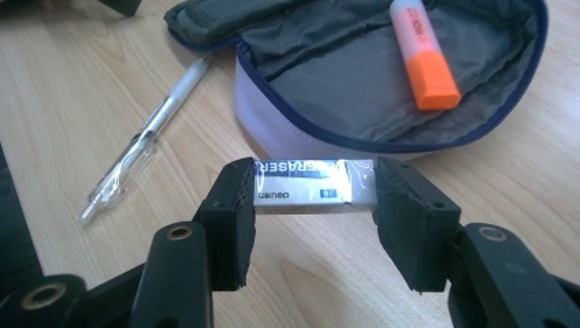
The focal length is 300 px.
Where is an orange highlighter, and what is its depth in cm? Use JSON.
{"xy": [424, 58], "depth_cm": 19.6}
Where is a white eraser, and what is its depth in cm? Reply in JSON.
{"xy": [313, 186], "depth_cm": 8.9}
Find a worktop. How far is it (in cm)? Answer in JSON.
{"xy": [62, 116], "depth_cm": 21.3}
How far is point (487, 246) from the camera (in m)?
0.061
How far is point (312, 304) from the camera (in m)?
0.141
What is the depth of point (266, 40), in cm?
21.8
